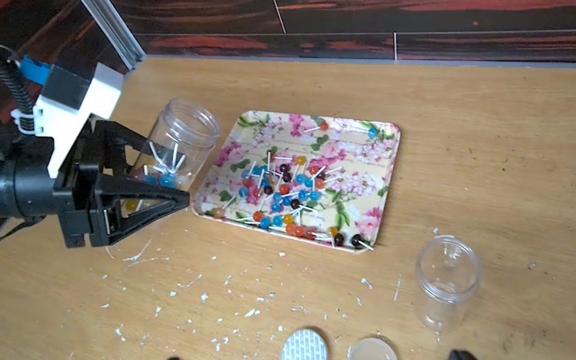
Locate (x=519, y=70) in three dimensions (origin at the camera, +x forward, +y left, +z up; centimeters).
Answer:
(51.6, -37.5, 16.4)

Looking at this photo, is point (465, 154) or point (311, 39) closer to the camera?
point (465, 154)

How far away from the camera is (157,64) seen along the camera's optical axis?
83.1cm

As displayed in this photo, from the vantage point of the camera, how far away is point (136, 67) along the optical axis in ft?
3.001

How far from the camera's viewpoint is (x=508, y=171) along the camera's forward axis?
0.432 metres

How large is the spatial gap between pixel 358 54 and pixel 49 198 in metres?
0.551

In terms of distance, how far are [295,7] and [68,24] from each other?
20.73 inches

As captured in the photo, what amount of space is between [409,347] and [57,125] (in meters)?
0.388

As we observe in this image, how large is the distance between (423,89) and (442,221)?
235 mm

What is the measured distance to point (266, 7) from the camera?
651 mm

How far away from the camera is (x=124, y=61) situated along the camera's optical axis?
0.908 m

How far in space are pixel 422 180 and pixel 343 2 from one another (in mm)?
329

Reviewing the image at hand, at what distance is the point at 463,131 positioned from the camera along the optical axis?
1.593 ft

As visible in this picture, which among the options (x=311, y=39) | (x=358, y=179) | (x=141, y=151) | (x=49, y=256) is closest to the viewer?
(x=141, y=151)

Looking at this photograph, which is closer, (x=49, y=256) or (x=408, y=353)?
(x=408, y=353)

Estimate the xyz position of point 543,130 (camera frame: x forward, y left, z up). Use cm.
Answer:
(44.9, -36.1, 6.6)

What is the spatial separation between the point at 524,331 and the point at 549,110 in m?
0.305

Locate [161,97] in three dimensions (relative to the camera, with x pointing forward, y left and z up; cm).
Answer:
(76.0, 27.5, 17.1)

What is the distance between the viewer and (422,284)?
0.940 feet

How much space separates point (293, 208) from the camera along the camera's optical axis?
0.494 meters

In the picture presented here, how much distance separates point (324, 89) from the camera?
0.625 m

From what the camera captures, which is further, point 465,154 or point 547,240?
point 465,154

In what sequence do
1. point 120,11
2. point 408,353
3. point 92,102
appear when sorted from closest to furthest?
point 92,102 → point 408,353 → point 120,11
